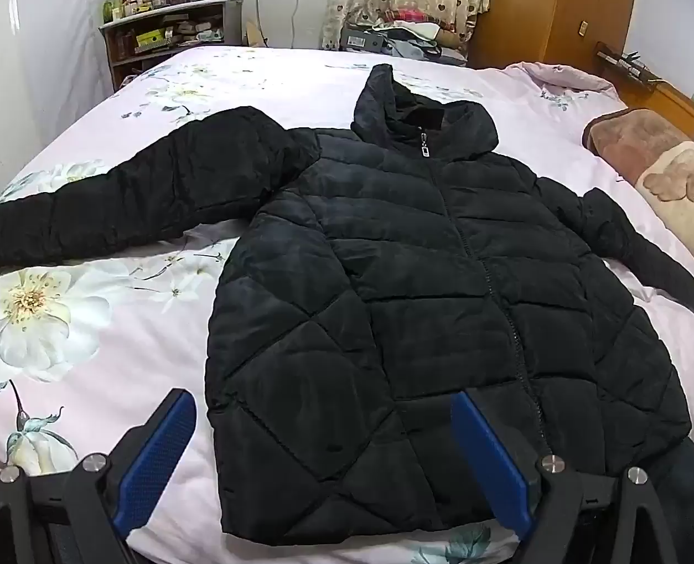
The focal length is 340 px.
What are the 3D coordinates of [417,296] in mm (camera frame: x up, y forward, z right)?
(-12, 272, 57)

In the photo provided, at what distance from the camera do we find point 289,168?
0.36 metres

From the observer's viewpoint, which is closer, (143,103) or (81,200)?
(81,200)

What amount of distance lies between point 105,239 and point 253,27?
6.128 feet

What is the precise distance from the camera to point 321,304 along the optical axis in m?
0.24

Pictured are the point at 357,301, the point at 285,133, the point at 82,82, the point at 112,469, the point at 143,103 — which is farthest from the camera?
the point at 82,82

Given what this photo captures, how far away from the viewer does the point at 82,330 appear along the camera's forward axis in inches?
8.85

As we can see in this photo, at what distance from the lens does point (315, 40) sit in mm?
1618

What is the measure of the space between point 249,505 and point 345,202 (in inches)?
11.01

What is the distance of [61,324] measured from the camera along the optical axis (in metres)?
0.22

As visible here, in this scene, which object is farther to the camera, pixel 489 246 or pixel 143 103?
pixel 143 103

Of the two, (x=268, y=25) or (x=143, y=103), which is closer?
(x=143, y=103)

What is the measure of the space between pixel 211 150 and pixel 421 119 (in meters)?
0.32

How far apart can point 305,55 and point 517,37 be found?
116.7 cm

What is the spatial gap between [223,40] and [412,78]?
110.0cm

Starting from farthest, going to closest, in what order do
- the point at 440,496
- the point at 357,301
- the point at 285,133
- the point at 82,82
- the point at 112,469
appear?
the point at 82,82, the point at 285,133, the point at 357,301, the point at 440,496, the point at 112,469

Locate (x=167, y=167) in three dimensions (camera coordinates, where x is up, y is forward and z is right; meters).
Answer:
(0.125, 0.316, -0.189)

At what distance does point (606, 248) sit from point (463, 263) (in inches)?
10.71

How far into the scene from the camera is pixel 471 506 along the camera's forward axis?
0.18 m

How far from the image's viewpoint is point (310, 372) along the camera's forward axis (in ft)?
0.67

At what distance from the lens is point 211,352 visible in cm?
20.0

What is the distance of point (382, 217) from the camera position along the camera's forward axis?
0.33 meters

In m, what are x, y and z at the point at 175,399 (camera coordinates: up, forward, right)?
(-0.038, 0.095, -0.055)
